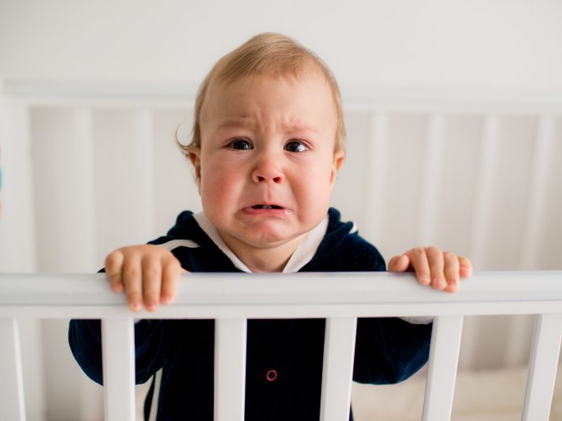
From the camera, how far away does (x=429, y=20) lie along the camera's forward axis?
1250 millimetres

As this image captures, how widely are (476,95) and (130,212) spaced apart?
0.76 metres

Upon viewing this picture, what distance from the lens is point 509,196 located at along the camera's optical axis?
4.64ft

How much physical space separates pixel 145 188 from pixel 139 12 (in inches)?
13.5

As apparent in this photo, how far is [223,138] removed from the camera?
65 centimetres

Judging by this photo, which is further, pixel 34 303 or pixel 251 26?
pixel 251 26

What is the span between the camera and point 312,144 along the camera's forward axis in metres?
0.65

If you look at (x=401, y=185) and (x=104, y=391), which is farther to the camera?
(x=401, y=185)

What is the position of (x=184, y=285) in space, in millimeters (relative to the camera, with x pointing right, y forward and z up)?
(-77, 478, -60)

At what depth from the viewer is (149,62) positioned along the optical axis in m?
1.20

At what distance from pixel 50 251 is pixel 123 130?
31 cm

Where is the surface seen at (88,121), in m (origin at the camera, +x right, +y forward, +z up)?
(-0.37, 1.14, 0.17)

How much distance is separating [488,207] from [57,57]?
3.17ft

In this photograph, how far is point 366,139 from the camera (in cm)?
132

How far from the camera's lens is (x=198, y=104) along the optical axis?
74cm

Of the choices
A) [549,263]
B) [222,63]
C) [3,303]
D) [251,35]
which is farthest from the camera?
[549,263]

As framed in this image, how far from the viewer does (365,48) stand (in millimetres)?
1242

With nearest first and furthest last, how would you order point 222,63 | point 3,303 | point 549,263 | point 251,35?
point 3,303, point 222,63, point 251,35, point 549,263

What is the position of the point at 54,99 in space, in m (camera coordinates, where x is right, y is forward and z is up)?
(-0.40, 1.07, 0.20)

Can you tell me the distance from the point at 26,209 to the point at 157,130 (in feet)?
1.00

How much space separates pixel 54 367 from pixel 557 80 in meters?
1.29

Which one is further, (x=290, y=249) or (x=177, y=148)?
(x=177, y=148)

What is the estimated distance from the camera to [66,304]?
0.47 metres
